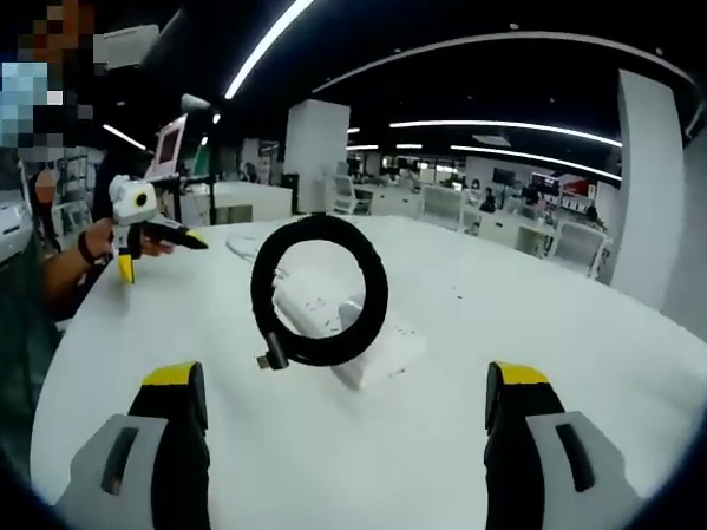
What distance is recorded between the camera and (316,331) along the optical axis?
253 mm

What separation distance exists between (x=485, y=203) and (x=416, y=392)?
2.733 metres

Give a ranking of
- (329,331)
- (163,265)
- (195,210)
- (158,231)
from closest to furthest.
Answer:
(329,331), (158,231), (163,265), (195,210)

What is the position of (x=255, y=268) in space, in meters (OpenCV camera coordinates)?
(-0.057, 0.002, 0.137)

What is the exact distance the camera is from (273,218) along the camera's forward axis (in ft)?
7.579

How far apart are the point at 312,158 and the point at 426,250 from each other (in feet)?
14.829

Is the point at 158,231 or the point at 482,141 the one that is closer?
the point at 158,231

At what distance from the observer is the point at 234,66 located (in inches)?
100.07

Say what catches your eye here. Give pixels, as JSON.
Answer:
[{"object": "small white charger block", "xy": [351, 318]}]

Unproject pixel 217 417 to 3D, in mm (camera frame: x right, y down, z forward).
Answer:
(-107, 123, 150)

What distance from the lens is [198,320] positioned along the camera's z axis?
268 millimetres

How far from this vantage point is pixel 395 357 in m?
0.219

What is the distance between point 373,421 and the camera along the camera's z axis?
17.3 centimetres

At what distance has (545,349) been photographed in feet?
0.852

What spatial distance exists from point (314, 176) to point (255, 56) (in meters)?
2.765

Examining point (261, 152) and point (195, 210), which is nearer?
point (195, 210)

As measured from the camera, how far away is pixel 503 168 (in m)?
4.179

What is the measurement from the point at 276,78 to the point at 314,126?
4.304 feet
